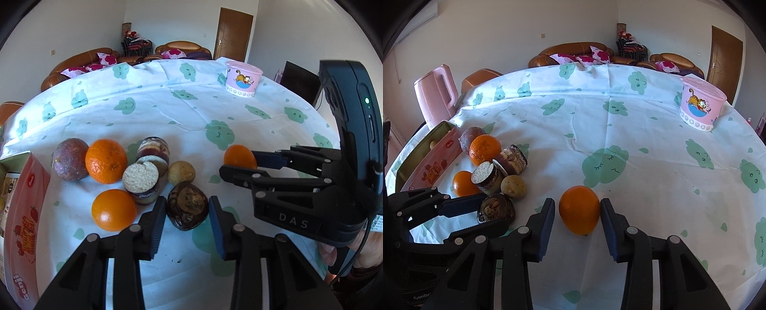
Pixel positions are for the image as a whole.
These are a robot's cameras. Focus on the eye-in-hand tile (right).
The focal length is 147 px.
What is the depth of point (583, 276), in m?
0.091
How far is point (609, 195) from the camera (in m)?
0.140
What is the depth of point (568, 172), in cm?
16.4
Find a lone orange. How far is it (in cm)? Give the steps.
Pixel: (579, 210)
Endpoints: (558, 210), (600, 210)
Apparent size = 600 - 558 = 42 px
Actual size ~ 3.2 cm
Distance = focal length * actual size / apparent size = 147 * 3.2 / 42 = 11.2 cm
